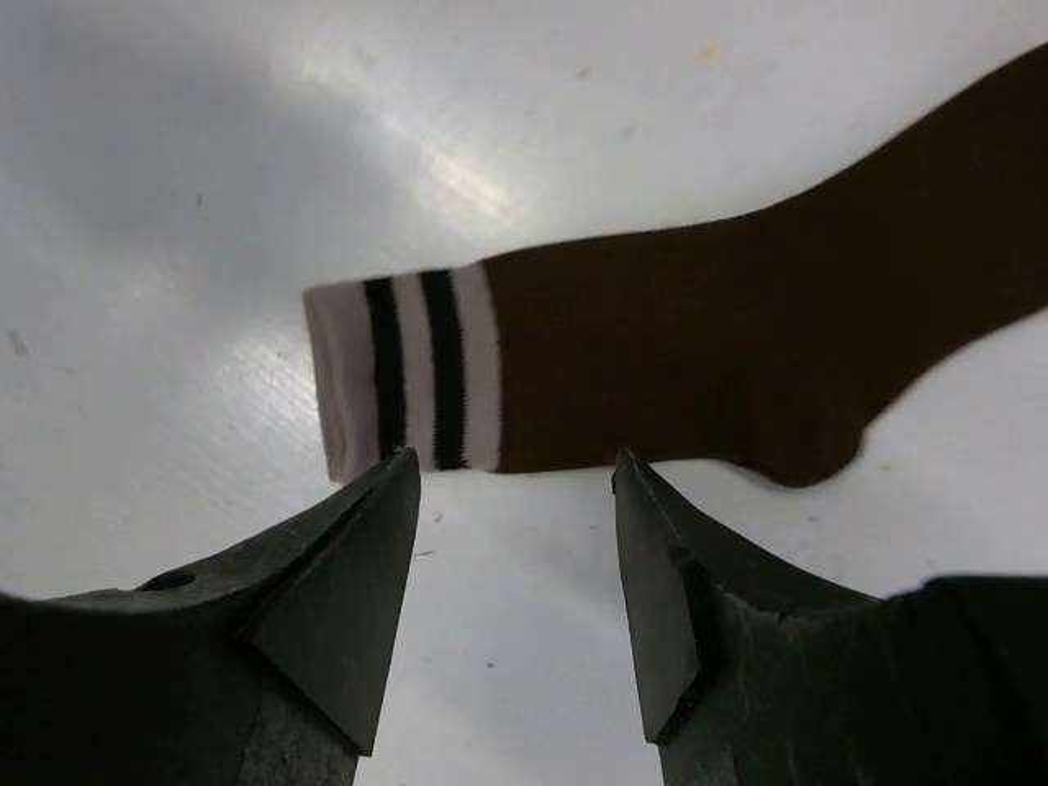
Query: Going by the image alone, is the brown sock on the right or the left of the striped cuff?
Result: Right
Query: Does the striped cuff have a width below 4 centimetres? (yes/no)
Result: No
